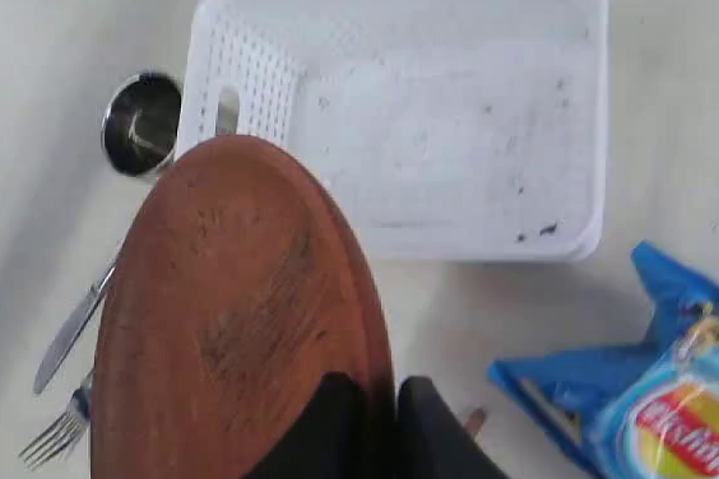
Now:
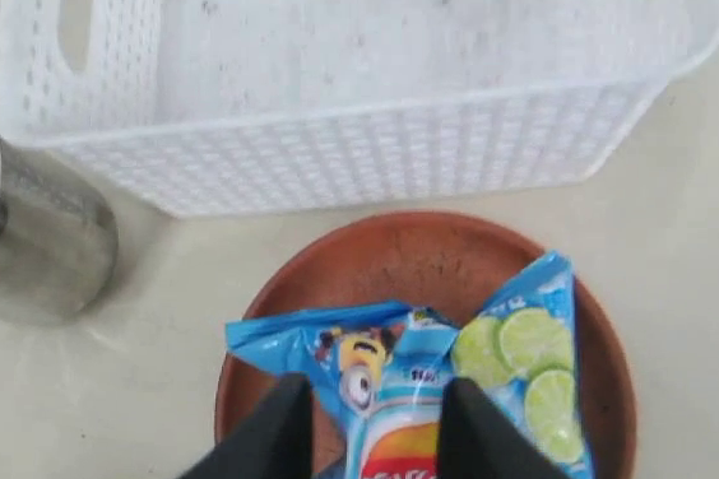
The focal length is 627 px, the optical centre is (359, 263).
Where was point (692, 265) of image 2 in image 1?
[651, 147]
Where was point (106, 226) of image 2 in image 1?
hidden
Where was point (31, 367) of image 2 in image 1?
hidden
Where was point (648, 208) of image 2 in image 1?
[621, 105]
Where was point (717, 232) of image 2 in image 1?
[674, 120]
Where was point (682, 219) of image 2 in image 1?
[647, 112]
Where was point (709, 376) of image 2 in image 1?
[653, 230]
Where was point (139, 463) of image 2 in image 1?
hidden
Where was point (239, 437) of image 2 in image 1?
on the gripper
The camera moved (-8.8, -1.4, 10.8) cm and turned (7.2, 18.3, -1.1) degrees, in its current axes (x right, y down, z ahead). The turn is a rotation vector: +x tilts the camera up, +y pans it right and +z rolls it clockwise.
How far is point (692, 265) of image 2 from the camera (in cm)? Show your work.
In image 1: (651, 147)
Lens distortion: small
With the camera's turn undone = (651, 147) rotated by (-7.2, -18.3, 1.1) degrees = (431, 237)
Parallax in x = 431 - 692 = -261 px
Pixels from centre = 431 - 359 = 72 px
Depth = (focal length * move right - pixels from centre * move ahead) / parallax = (627 * (-8.8) - 72 * 10.8) / (-261) = (-5517.6 - 777.6) / (-261) = -6295.2 / (-261) = 24.1 cm
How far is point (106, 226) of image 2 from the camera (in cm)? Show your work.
In image 1: hidden, so can't triangulate
Estimated depth ~ 26.5 cm
